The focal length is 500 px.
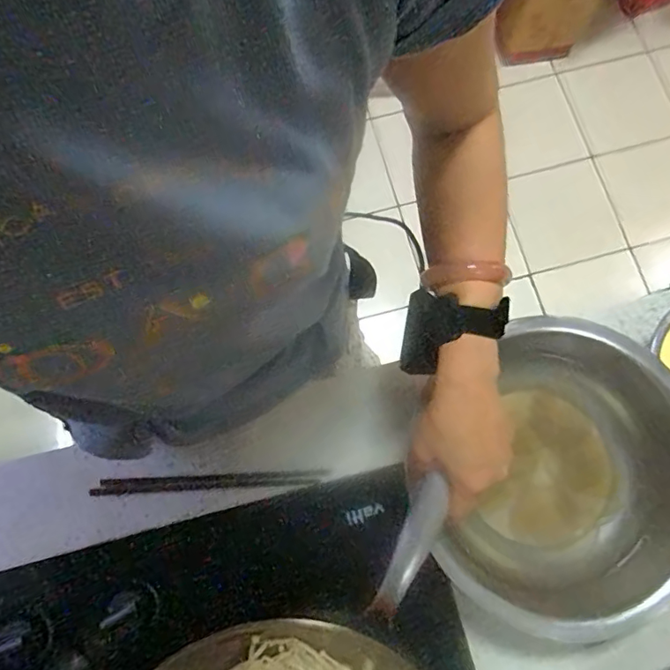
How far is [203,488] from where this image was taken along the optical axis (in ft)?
1.753

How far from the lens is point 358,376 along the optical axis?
0.558 m

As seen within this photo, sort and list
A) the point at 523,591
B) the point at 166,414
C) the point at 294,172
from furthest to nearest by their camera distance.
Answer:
the point at 523,591
the point at 166,414
the point at 294,172

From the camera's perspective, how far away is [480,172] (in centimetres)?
36.9

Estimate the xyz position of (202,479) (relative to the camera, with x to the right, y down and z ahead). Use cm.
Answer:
(-14.3, 15.6, 54.0)

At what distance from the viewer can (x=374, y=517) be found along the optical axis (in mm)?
521

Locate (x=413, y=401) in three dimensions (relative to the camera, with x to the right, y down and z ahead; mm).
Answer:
(85, 73, 545)

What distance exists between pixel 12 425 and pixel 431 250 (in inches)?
31.52

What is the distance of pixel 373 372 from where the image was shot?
55.7cm

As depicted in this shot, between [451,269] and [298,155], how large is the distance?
0.191 meters

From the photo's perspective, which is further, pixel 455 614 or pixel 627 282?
pixel 627 282

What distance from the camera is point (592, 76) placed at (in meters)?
1.668

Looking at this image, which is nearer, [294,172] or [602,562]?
[294,172]

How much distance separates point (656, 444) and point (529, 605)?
0.197m

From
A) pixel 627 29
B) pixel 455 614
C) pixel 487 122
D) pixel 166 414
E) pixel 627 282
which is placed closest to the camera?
pixel 487 122

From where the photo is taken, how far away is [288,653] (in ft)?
1.390

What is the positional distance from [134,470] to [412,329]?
0.342 m

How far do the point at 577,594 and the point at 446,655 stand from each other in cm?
14.4

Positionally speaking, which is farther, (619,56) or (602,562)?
(619,56)

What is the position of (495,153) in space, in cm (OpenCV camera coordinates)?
(11.8, -13.4, 37.0)

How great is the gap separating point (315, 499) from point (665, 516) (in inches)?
13.36

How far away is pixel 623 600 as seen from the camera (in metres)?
0.463

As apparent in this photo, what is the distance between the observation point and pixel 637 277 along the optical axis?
137.8cm
